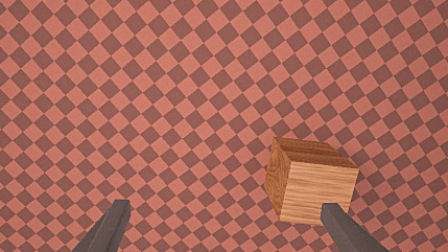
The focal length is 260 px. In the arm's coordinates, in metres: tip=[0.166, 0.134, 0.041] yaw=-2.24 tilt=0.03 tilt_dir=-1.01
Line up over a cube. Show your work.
Cube: pixel (307, 179)
Where the gripper would land: (211, 115)
Error right in the picture ~ 0.072 m
Error up in the picture ~ -0.033 m
Picture right, in the arm's axes = (cos(yaw), sin(yaw)) = (cos(-2.24), sin(-2.24)) = (-0.620, -0.784)
Picture up, in the arm's axes = (-sin(yaw), cos(yaw)) = (0.784, -0.620)
Move = error right * picture right + error up * picture up = 0.072 * (-0.620, -0.784) + (-0.033) * (0.784, -0.620) = (-0.071, -0.036) m
New position = tip + move = (0.166, 0.134) + (-0.071, -0.036) = (0.095, 0.098) m
Length of the move = sqrt((-0.071)**2 + (-0.036)**2) = 0.080 m
Lined up to begin with (within 0.02 m)? 0.080 >= 0.02, so no
